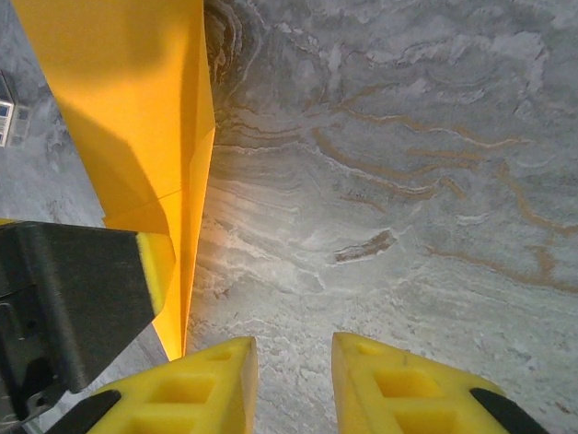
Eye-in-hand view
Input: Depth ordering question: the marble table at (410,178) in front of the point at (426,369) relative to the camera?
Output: No.
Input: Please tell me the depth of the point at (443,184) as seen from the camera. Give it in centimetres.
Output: That's 11.0 centimetres.
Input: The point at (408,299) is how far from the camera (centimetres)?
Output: 11.6 centimetres from the camera.
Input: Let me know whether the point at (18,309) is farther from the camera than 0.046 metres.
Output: Yes.
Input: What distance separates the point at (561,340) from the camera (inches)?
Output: Around 3.6 inches.
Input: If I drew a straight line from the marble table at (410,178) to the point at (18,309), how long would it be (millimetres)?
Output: Roughly 130 millimetres.
